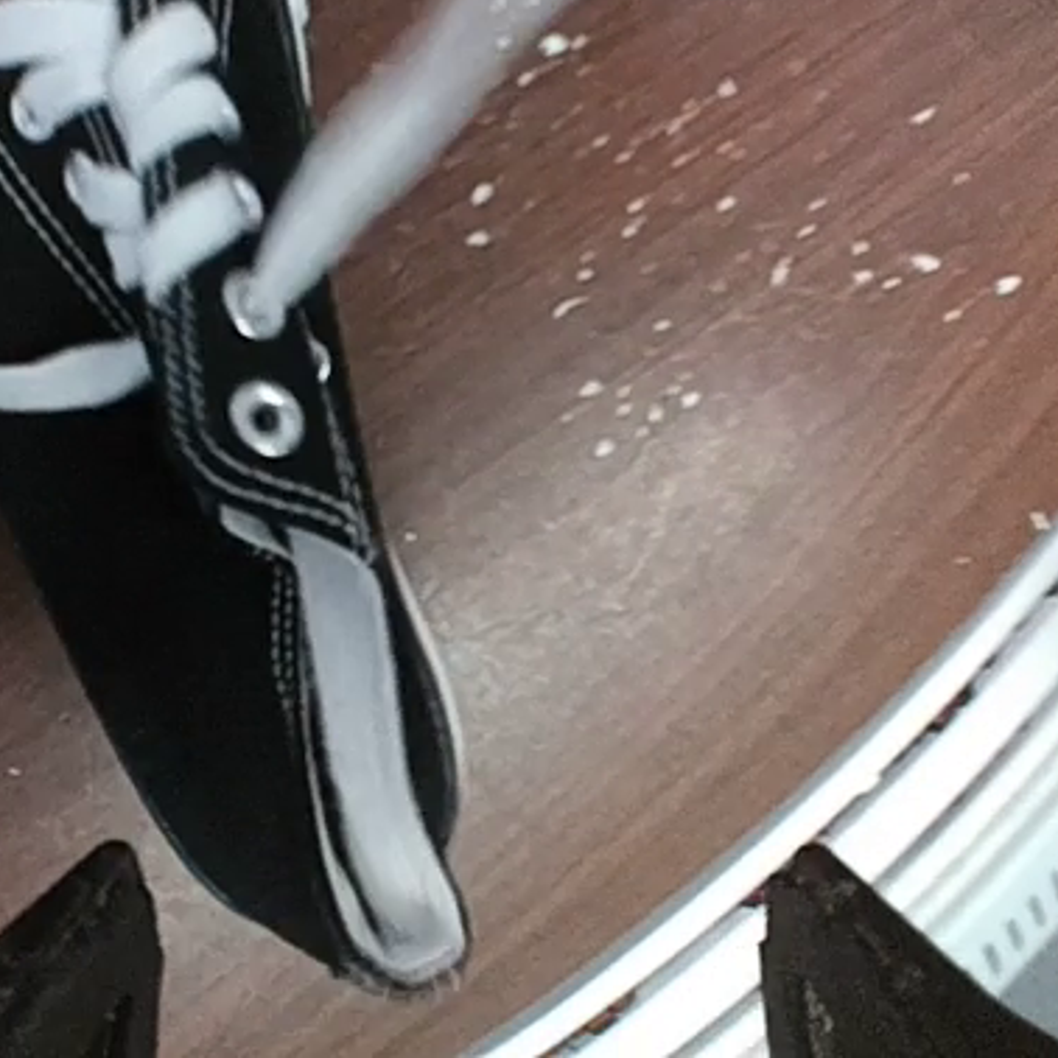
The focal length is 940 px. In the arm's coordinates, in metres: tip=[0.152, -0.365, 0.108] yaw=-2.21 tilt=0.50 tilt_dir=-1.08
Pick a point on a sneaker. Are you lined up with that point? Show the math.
Sneaker: pixel (76, 9)
Where the gripper would land: (403, 787)
Offset right in the picture ≈ -0.053 m
Offset up in the picture ≈ 0.120 m
Picture right, in the arm's axes = (cos(yaw), sin(yaw)) = (cos(-2.21), sin(-2.21)) = (-0.597, -0.803)
Picture up, in the arm's axes = (-sin(yaw), cos(yaw)) = (0.803, -0.597)
Move = offset right × picture right + offset up × picture up = -0.053 × (-0.597, -0.803) + 0.120 × (0.803, -0.597) = (0.128, -0.029) m
Goal = tip + move = (0.152, -0.365) + (0.128, -0.029) = (0.280, -0.394) m
Distance to move = √(0.128² + (-0.029)²) = 0.131 m
Lined up (within 0.02 m)? 0.131 ≥ 0.02, so no
